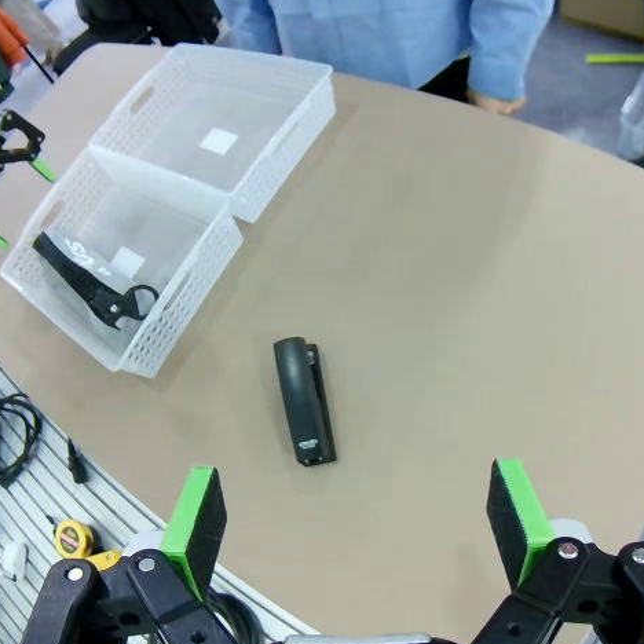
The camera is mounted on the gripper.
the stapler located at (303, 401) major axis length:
5 in
